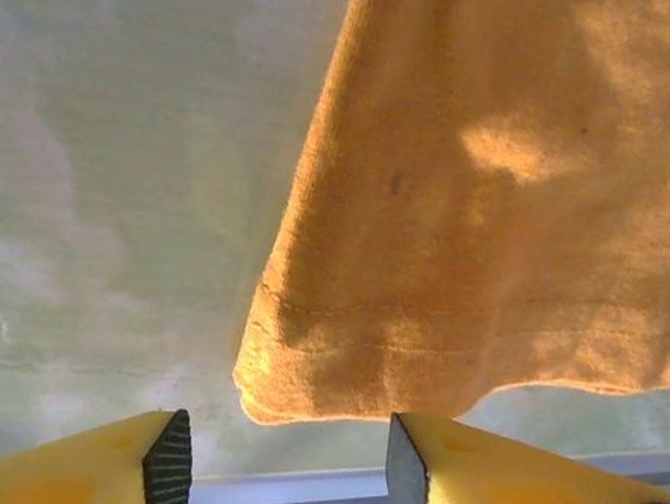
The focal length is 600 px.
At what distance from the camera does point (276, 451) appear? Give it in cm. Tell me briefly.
Seen from the camera, point (276, 451) lies at a depth of 12.8 centimeters.
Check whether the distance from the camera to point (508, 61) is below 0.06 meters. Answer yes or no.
No.
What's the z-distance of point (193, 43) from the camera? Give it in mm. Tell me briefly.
Relative to the camera, point (193, 43) sits at a depth of 74 millimeters.
